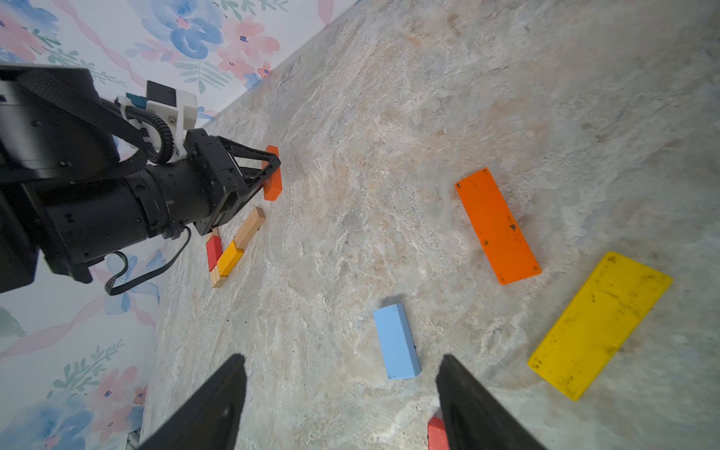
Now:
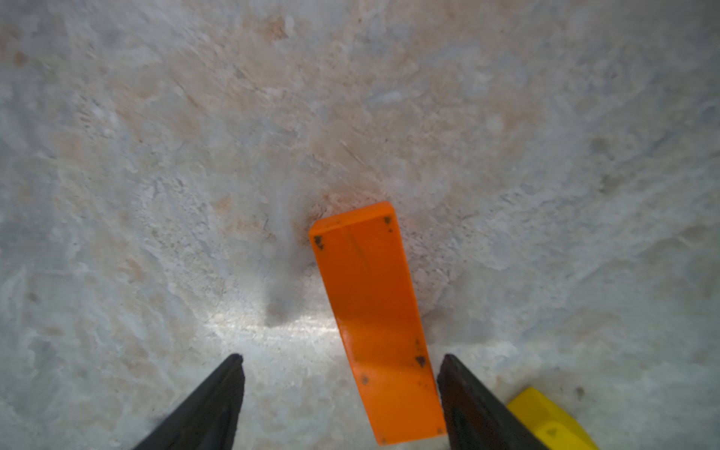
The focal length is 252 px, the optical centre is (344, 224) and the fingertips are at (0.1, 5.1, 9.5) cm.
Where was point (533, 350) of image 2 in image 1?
[597, 229]
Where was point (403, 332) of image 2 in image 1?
[501, 215]
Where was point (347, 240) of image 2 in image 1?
[468, 181]
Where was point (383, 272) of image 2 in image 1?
[486, 191]
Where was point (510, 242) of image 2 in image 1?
[556, 175]
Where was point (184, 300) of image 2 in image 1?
[402, 233]
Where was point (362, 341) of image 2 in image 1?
[482, 222]
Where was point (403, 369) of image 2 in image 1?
[505, 233]
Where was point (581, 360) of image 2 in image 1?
[639, 231]
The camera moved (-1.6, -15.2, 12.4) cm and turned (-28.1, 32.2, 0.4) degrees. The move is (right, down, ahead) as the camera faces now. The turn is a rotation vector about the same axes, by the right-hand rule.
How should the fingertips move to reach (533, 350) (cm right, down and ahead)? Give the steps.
Match in image 1: (597, 229)
Lens distortion: small
Corrected for the turn = (597, 229) rotated by (28.1, -32.2, -0.4) degrees = (412, 111)
Disparity in y = 111 - 350 = -239 px
Pixels from centre = 111 - 224 = -113 px
Depth = (focal length * move down - pixels from centre * move ahead) / disparity = (252 * (-15.2) - (-113) * 12.4) / (-239) = (-3830.4 - (-1401.2)) / (-239) = -2429.2 / (-239) = 10.2 cm
Right of the camera ≈ 7.7 cm
Down from the camera ≈ 4.8 cm
From the fingertips = (right, down, depth) - fingertips = (7.7, 4.8, 10.2) - (0.1, 5.1, 9.5) = (7.6, -0.3, 0.7) cm
Is that point where the fingertips would close? no
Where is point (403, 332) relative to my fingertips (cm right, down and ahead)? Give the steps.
Match in image 1: (501, 215)
Lens distortion: small
Corrected for the turn = (501, 215) rotated by (28.1, -32.2, -0.4) degrees = (349, 87)
Disparity in y = 87 - 332 = -245 px
Pixels from centre = 87 - 224 = -137 px
Depth = (focal length * move down - pixels from centre * move ahead) / disparity = (252 * (-15.2) - (-137) * 12.4) / (-245) = (-3830.4 - (-1698.8)) / (-245) = -2131.6 / (-245) = 8.7 cm
Right of the camera ≈ 2.0 cm
Down from the camera ≈ 3.5 cm
From the fingertips = (right, down, depth) - fingertips = (2.0, 3.5, 8.7) - (0.1, 5.1, 9.5) = (1.9, -1.6, -0.8) cm
Is that point where the fingertips would close? maybe
